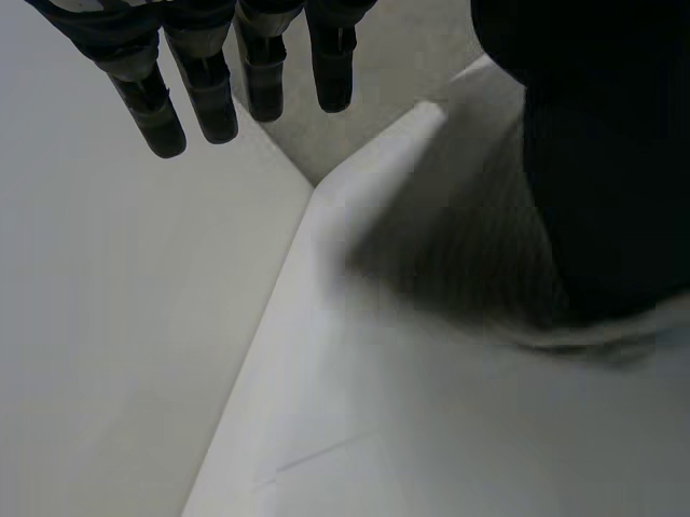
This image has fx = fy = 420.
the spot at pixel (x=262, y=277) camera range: 44.9 centimeters
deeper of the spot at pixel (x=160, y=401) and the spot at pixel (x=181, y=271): the spot at pixel (x=181, y=271)
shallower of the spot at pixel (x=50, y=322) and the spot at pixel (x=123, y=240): the spot at pixel (x=50, y=322)
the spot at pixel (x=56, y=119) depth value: 34.8 centimeters
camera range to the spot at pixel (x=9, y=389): 24.2 centimeters
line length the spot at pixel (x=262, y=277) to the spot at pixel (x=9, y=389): 23.9 centimeters
